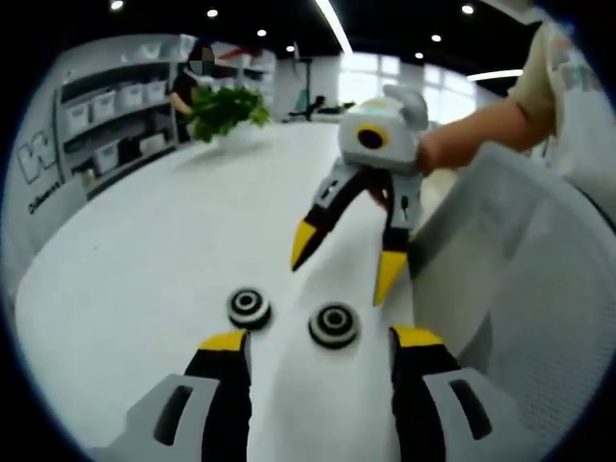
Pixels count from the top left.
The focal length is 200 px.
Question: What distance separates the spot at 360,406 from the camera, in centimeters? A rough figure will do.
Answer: 12

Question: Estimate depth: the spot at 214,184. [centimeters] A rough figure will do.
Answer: 46

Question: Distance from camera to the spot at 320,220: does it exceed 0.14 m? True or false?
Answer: true

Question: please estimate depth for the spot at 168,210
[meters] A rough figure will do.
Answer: 0.36

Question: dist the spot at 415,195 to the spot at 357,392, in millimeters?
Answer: 178

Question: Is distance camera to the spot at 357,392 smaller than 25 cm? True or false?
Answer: true

